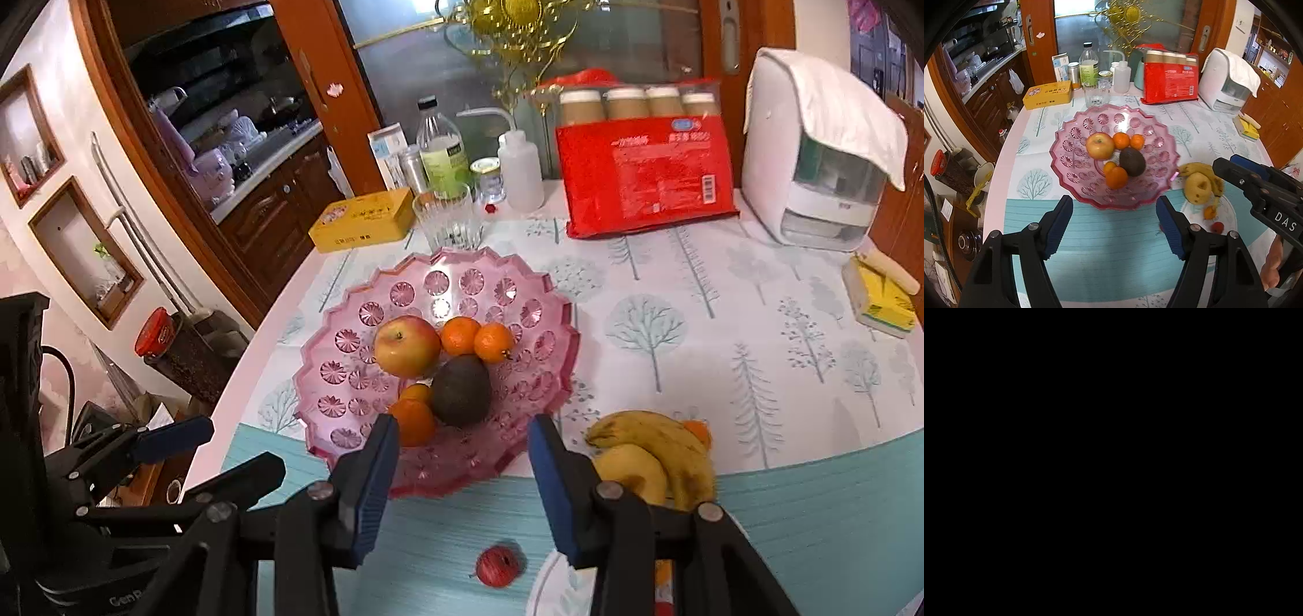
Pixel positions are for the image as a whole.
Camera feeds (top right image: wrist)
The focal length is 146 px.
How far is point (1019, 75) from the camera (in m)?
1.311
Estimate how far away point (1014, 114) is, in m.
1.275
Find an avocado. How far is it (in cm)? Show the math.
Pixel: (1132, 161)
Edges: (1121, 149), (1142, 173)
Size in the image = √((1142 - 1121)² + (173 - 149)²) = 32 px
Actual size ≈ 6.8 cm
Depth = focal length × actual size / size in the image = 146 × 6.8 / 32 = 31.0 cm
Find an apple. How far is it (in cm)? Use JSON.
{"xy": [1100, 146], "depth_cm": 30.9}
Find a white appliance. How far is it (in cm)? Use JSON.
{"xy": [1227, 83], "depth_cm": 39.1}
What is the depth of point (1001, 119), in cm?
112.7
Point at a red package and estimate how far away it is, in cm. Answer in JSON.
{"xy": [1170, 75], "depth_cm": 42.3}
